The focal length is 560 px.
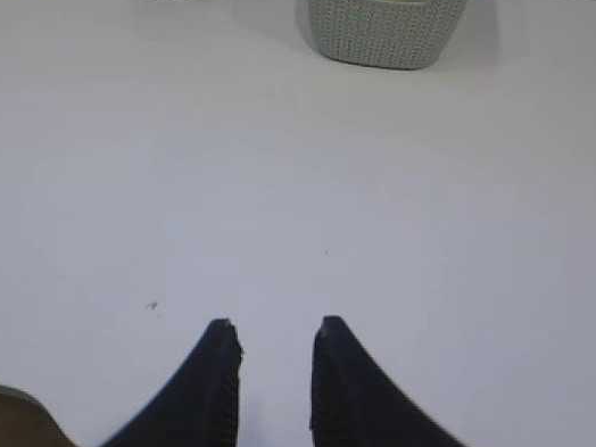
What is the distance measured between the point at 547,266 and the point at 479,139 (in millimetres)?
133

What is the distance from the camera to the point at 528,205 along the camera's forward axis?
45.0cm

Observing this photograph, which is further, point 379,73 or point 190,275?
point 379,73

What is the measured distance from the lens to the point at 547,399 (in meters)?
0.35

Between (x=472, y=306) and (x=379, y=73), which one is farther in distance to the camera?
(x=379, y=73)

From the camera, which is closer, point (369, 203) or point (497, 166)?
point (369, 203)

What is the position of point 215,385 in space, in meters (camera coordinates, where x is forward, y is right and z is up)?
(0.088, -0.013, -0.025)

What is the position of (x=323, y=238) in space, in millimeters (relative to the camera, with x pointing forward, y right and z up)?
(416, 19, -11)

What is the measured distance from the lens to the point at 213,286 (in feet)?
1.26

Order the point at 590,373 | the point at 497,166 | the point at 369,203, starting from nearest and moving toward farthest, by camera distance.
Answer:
the point at 590,373 < the point at 369,203 < the point at 497,166

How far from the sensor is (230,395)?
9.7cm

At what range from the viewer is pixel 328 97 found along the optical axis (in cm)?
51.6

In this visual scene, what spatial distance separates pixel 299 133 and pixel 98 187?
17.3 cm

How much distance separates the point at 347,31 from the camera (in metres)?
0.52

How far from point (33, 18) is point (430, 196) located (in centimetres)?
43.5

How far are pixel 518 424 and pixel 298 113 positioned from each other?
0.985 ft

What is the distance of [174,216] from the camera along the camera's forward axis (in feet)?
1.38

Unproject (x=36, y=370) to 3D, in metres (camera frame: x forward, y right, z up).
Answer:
(0.340, -0.160, -0.090)

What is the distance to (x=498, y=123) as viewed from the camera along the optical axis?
19.99 inches

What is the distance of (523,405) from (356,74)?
1.073 ft

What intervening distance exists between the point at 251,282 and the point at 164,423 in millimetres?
312

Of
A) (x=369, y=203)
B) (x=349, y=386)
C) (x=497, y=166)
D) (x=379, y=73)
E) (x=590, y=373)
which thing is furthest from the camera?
(x=379, y=73)

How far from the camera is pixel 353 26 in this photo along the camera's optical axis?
0.51 metres
